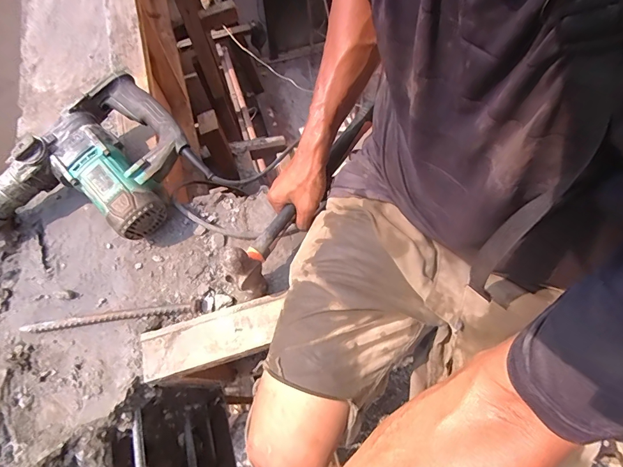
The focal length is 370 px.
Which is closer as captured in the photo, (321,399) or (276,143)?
(321,399)

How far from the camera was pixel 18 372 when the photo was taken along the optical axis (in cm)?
52.0

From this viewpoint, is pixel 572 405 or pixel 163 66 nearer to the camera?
pixel 572 405

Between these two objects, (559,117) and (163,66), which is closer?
(559,117)

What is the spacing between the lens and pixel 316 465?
407 millimetres

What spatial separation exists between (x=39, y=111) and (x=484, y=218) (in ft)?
2.747

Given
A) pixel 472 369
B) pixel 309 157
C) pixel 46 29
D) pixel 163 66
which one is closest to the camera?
pixel 472 369

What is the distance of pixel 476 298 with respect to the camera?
40.6cm

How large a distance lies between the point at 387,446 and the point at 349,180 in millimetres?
297

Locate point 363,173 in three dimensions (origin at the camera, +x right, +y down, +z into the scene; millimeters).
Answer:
(64, -74, 465)

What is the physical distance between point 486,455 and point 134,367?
0.453 m

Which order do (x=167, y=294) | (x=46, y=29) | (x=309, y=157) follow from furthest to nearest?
(x=46, y=29)
(x=167, y=294)
(x=309, y=157)

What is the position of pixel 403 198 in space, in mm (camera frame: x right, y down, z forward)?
(102, -39, 421)

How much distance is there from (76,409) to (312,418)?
1.114ft

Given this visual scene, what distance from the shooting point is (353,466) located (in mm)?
302

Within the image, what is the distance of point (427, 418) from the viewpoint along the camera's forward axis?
29.0 centimetres

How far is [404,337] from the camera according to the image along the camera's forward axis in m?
0.444

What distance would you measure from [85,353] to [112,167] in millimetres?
277

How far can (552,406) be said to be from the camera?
0.228 metres

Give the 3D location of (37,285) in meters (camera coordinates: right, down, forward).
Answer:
(-0.437, 0.083, 0.580)

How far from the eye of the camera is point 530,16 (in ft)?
0.613

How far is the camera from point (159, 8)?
4.382 feet

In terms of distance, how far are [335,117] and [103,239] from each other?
42.9 centimetres
